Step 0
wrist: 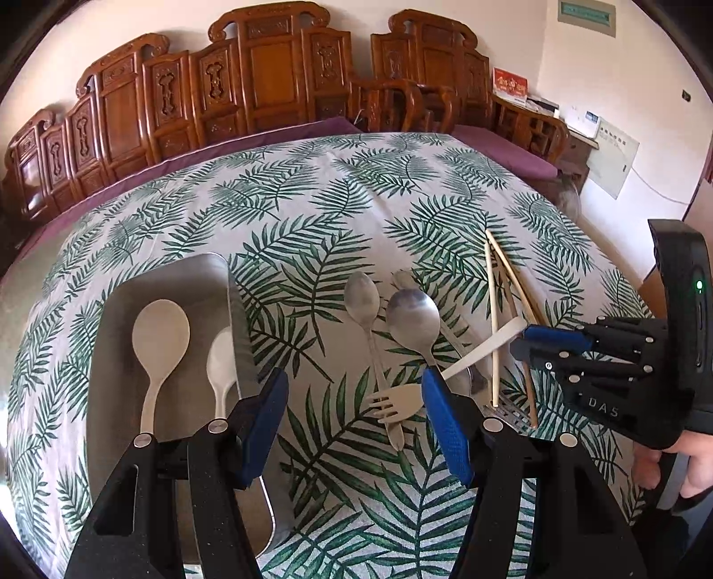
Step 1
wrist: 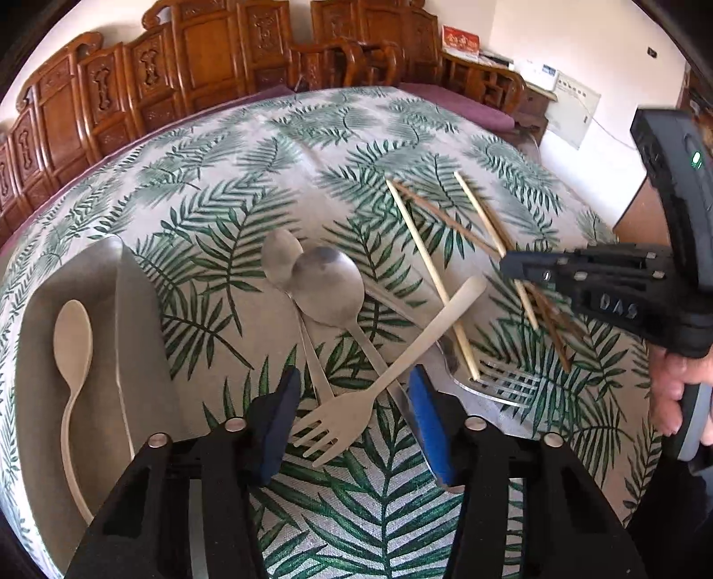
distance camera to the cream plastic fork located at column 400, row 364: 14.8 centimeters
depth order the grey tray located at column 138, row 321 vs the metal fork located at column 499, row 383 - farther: the metal fork
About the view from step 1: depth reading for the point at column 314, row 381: 14.1 centimeters
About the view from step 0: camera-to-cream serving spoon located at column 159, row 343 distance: 17.1 centimeters
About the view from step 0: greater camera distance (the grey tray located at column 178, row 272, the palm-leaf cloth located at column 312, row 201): the palm-leaf cloth
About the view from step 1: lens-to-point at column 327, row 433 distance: 12.6 centimeters
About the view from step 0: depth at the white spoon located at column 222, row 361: 17.3 centimeters
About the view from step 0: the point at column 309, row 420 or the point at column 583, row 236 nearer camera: the point at column 309, row 420
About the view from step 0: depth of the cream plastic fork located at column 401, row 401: 17.9 centimeters
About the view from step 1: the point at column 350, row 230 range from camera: 20.5 centimeters
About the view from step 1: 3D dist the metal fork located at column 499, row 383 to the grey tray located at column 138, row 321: 21.1 centimeters
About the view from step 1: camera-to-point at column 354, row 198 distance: 22.9 centimeters
